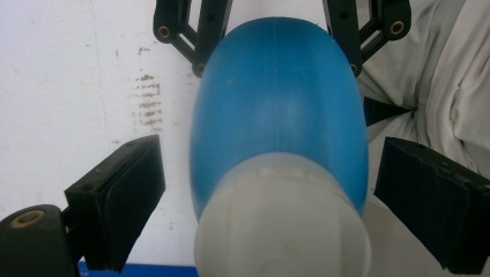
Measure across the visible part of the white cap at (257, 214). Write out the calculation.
Real size ≈ 2.7 cm
Edge pixels: (201, 214), (358, 214)
Size in pixels = 358 - 201 = 157 px
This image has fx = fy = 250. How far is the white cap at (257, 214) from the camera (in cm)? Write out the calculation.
Depth = focal length × real size / size in pixels = 250 × 2.7 / 157 = 4.3 cm
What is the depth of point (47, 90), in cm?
32.6
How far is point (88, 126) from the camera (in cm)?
33.0
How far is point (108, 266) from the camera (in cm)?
7.8
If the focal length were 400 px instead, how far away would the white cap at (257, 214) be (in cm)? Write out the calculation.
Depth = focal length × real size / size in pixels = 400 × 2.7 / 157 = 6.9 cm
